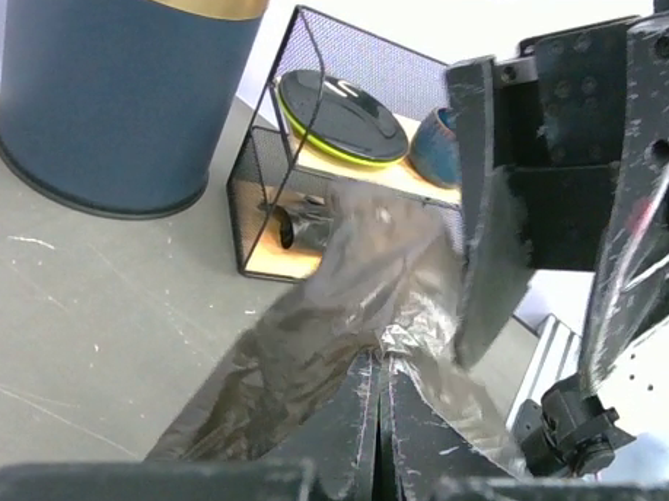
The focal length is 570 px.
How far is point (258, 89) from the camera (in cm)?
90.6
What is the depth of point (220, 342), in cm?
57.6
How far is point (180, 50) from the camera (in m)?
0.503
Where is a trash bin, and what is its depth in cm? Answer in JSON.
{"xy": [130, 37], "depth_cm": 48.0}
